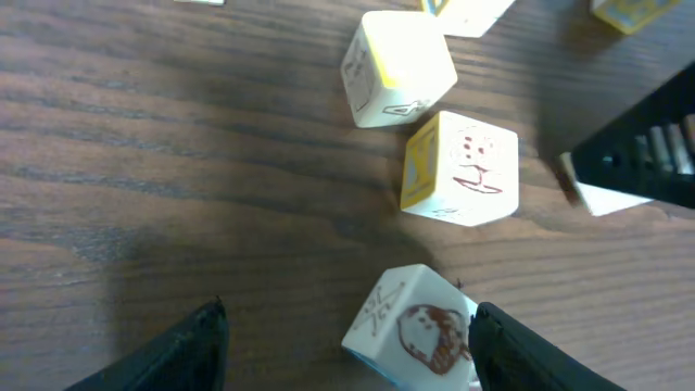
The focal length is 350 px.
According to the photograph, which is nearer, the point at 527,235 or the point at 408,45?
the point at 408,45

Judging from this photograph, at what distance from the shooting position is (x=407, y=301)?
10.0 centimetres

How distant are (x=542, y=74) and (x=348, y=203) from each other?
13.8cm

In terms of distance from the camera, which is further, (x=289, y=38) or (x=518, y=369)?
(x=289, y=38)

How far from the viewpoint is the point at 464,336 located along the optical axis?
0.334ft

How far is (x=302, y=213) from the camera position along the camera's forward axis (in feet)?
0.421

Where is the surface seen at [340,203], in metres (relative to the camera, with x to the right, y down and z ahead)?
(-0.004, 0.003, 0.134)

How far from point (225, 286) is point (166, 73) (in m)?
0.080

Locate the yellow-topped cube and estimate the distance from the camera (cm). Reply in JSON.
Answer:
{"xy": [396, 65], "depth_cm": 12.2}

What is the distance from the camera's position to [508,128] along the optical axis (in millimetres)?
171

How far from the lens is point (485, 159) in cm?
12.2

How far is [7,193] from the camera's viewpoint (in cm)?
10.3

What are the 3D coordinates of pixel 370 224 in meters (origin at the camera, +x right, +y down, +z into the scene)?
(0.008, 0.011, 0.135)

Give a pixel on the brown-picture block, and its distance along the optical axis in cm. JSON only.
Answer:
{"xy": [418, 327], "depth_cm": 9.9}

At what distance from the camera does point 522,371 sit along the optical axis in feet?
0.229

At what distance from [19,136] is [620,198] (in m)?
0.232

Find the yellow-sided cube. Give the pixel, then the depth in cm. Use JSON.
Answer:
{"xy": [462, 167], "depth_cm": 11.9}

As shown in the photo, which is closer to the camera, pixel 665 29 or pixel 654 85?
pixel 654 85

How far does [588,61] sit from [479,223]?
14.4 cm

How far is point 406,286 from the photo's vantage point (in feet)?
0.338
